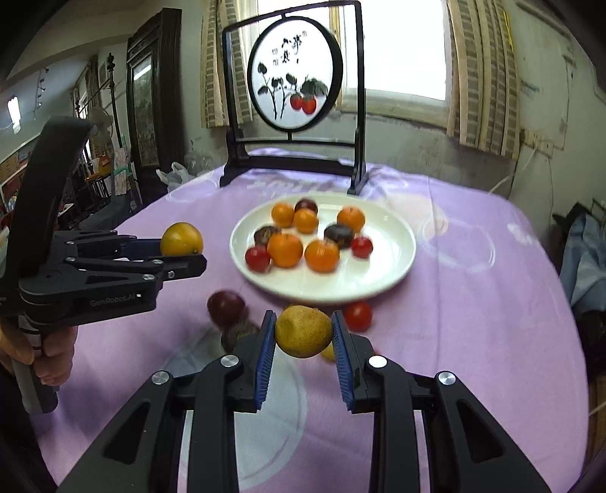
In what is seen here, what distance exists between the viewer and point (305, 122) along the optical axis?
448 mm

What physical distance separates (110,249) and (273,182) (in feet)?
1.480

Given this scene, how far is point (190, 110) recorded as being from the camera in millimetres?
1249

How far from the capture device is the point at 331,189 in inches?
19.56

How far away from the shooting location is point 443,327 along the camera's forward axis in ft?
0.723

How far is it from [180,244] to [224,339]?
0.336 feet

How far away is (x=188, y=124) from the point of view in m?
1.327

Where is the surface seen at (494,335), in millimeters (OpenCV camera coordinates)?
(223, 90, 196)

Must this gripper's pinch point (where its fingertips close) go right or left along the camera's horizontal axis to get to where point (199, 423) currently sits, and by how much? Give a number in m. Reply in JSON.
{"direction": "left", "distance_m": 0.030}

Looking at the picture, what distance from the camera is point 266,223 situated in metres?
0.383

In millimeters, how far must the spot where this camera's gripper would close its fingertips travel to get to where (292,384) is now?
99

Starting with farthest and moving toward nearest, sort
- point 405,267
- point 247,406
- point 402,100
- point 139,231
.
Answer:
1. point 402,100
2. point 139,231
3. point 405,267
4. point 247,406

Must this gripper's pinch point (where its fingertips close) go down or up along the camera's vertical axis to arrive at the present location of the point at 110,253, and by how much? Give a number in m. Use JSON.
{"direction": "up", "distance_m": 0.041}

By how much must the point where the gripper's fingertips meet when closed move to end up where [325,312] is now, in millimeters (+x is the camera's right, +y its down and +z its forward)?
(23, 23, 124)

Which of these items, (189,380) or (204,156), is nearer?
(189,380)

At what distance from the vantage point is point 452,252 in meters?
0.311

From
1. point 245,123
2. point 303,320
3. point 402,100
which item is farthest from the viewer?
point 245,123

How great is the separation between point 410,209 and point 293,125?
0.320 m

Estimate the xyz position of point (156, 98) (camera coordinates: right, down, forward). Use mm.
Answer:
(-973, -1052, 1029)

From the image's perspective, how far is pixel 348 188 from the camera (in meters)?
0.501

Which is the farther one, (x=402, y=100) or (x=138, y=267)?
(x=402, y=100)

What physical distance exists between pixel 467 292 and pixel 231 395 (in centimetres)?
30.2

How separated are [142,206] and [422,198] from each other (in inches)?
82.16

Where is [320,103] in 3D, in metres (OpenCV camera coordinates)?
(0.034, -0.311, 0.394)

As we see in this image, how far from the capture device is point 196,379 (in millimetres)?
71

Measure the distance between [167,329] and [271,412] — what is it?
15.8 centimetres

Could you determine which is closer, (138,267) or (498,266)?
(138,267)
